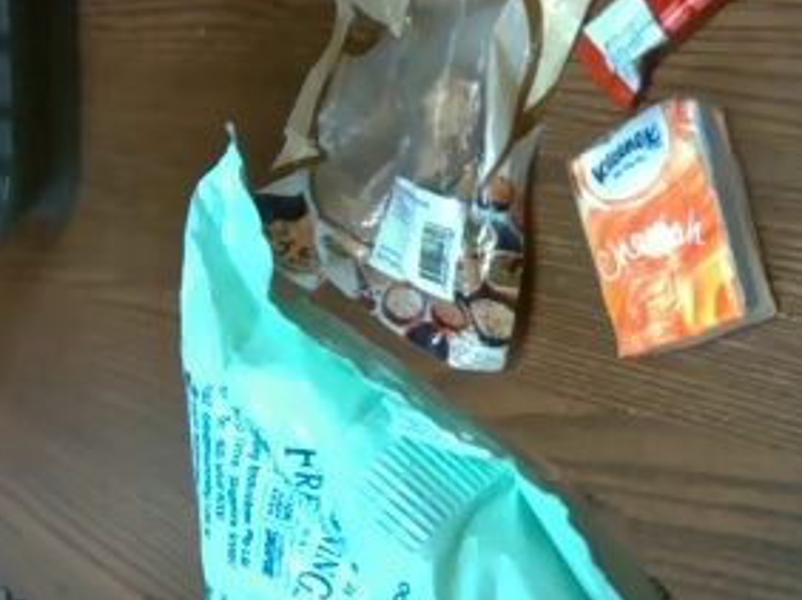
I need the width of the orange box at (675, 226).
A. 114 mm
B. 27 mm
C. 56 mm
C.
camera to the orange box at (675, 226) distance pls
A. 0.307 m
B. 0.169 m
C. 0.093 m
A.
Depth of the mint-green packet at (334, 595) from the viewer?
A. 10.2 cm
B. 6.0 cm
A.
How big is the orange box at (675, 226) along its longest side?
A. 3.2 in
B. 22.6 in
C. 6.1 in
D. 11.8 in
A.
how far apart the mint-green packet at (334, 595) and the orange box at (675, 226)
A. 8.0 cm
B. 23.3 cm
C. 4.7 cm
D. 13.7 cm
B.
